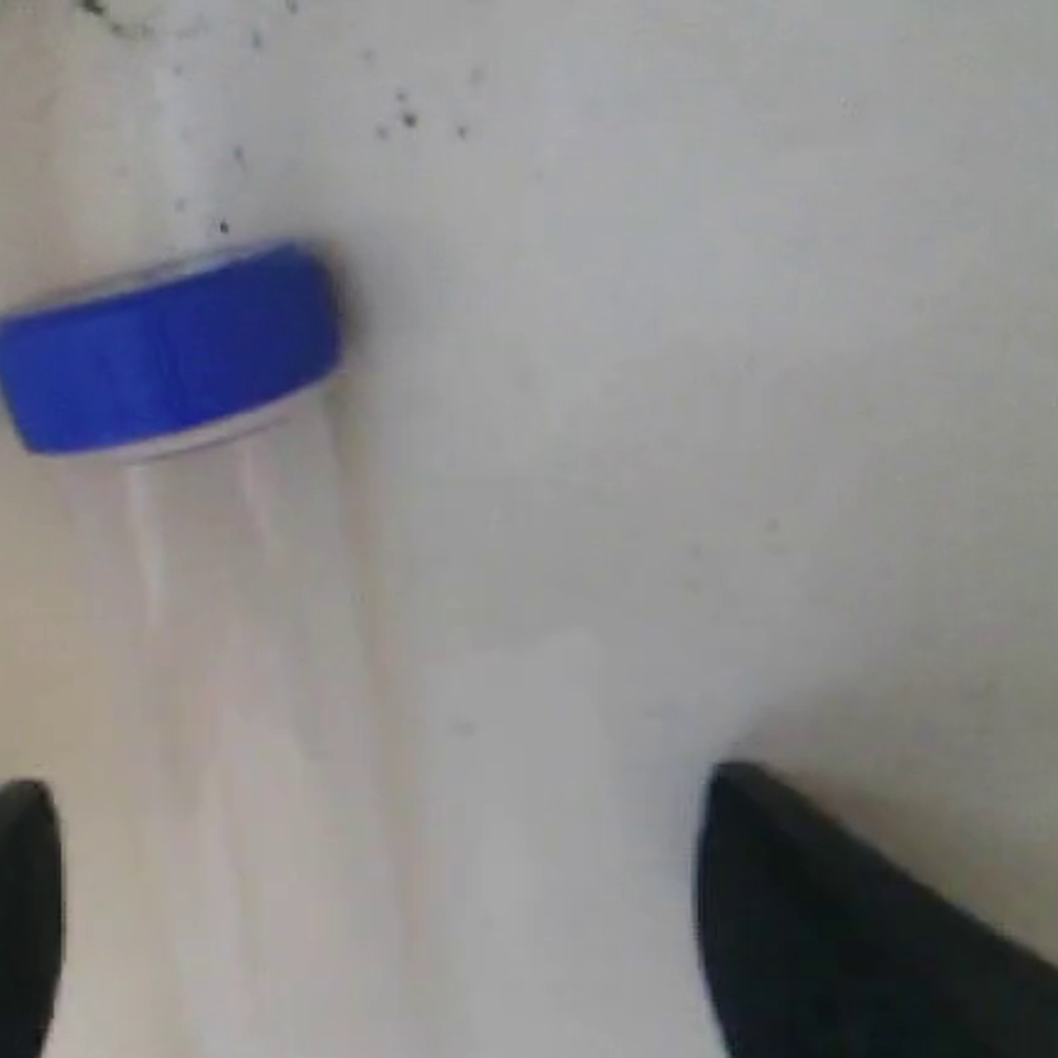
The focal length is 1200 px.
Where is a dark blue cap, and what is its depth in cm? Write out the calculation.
Location: (170, 348)
Edge pixels: (2, 398), (339, 314)
Size in the image = sqrt((339 - 2)^2 + (398 - 314)^2) = 347 px
Real size ≈ 3.1 cm
Distance from the camera = focal length * real size / size in the image = 1200 * 3.1 / 347 = 10.7 cm
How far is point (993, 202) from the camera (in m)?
0.094
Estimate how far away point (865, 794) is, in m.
0.114
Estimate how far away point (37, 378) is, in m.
0.104
